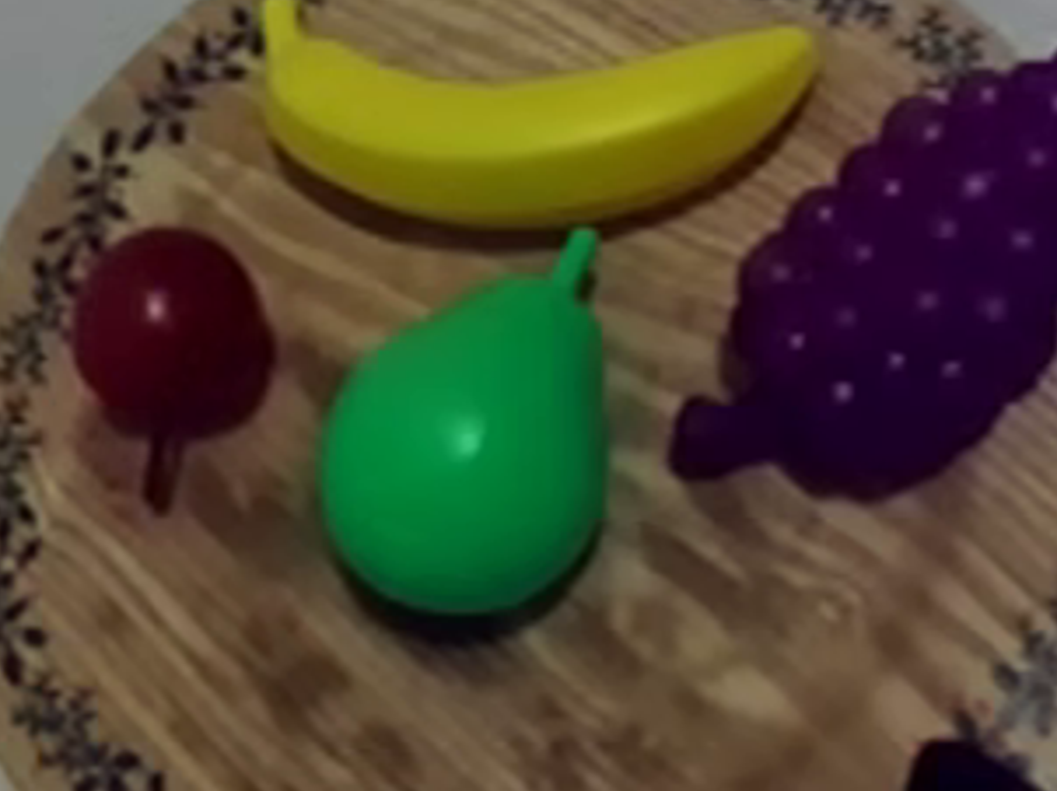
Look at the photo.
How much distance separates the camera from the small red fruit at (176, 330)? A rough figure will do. About 33cm.
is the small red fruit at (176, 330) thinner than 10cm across Yes
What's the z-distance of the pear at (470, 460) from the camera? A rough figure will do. Approximately 29cm.
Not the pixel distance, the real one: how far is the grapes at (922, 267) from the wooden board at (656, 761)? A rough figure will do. Estimated: 13cm.
